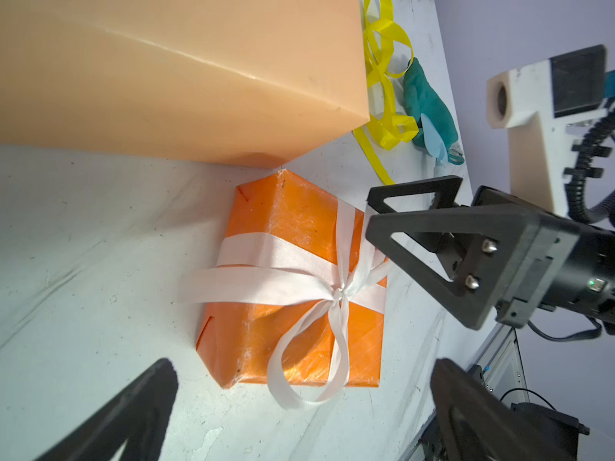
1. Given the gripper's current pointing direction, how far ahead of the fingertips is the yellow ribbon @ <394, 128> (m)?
roughly 0.349 m
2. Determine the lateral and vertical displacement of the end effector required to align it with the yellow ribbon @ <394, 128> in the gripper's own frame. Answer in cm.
right 13.1 cm and up 3.6 cm
